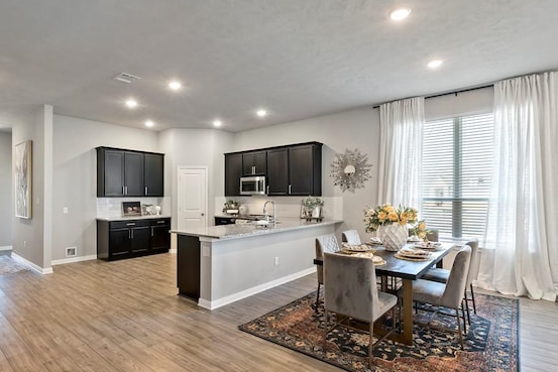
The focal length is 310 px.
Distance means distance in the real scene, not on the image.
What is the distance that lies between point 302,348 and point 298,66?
3198 mm

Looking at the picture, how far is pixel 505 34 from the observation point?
3.24m

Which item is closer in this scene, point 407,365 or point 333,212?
point 407,365

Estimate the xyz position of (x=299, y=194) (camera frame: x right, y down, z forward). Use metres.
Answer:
(0.41, 0.17, 6.41)

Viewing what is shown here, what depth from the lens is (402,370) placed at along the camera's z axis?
246cm

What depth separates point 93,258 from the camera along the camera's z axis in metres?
6.53

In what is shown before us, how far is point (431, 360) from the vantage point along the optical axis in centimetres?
262

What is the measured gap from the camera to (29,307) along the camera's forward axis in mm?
3671

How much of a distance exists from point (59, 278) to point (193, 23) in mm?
4678

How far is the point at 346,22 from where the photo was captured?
9.69 ft

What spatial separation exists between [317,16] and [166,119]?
4.65 meters

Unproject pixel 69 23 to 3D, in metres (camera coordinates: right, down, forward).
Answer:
(-1.95, -1.50, 2.81)

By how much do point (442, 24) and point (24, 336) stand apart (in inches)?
199

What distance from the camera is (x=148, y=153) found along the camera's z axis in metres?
7.27

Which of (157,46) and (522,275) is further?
(522,275)

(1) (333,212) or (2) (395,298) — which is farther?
(1) (333,212)

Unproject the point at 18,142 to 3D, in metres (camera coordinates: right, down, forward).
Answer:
(-5.58, -0.93, 6.44)

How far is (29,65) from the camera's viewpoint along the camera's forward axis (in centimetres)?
371

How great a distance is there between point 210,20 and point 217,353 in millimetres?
2991

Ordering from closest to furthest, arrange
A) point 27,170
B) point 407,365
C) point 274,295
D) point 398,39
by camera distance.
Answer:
point 407,365, point 398,39, point 274,295, point 27,170

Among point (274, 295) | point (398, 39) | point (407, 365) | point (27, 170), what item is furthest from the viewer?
point (27, 170)

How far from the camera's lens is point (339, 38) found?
326 centimetres

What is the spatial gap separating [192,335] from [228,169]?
5.11 meters
